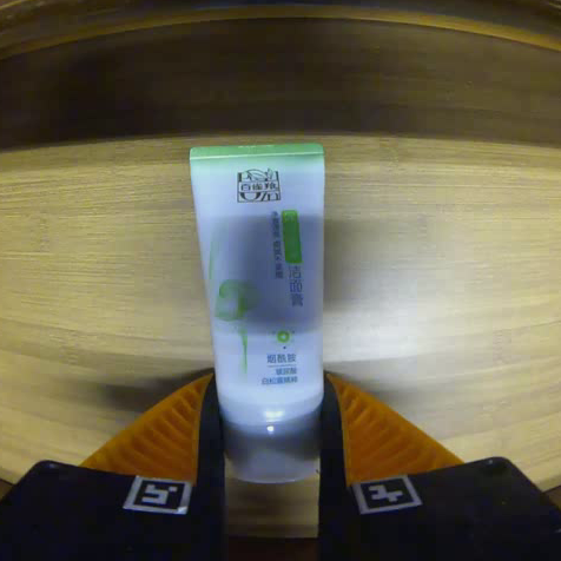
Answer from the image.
1. Determine whether the white tube is wider than 6 cm. Write 1 for yes and 0 for no.
0
